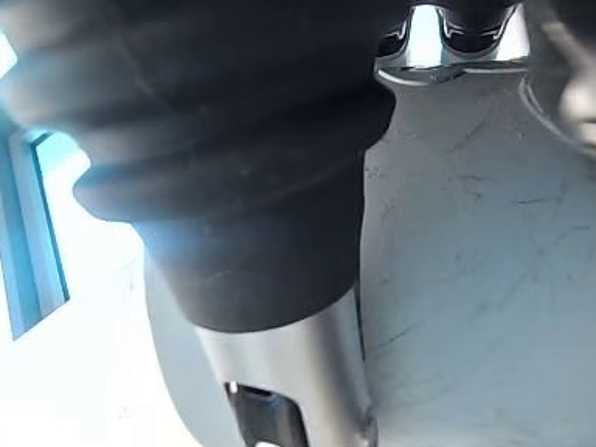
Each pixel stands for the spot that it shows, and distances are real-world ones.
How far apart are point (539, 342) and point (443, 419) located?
0.02m

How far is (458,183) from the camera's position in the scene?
81mm

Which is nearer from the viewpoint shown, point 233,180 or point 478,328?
point 233,180

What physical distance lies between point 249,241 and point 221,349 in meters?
0.02

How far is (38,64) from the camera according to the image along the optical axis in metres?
0.05

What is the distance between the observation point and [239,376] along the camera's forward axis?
2.63 inches

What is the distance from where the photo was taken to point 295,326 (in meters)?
0.06

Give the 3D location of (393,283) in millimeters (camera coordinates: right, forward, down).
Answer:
(17, 79, 10)

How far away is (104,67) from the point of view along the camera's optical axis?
2.08 inches

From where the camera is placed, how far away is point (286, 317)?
0.06m

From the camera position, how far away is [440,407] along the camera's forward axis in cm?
7.9

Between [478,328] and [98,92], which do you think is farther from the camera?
[478,328]

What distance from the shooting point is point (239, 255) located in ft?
0.20

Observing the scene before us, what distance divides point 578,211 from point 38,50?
0.08 metres

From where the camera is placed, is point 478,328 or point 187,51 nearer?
point 187,51

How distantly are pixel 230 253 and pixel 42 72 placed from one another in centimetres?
2.8

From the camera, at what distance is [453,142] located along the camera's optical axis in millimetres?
83

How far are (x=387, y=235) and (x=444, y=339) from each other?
0.02 meters

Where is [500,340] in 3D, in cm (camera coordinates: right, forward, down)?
(3.5, 7.7, 2.0)

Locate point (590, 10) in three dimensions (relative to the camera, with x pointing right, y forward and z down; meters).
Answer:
(0.038, 0.060, -0.028)

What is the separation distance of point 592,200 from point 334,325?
1.96 inches
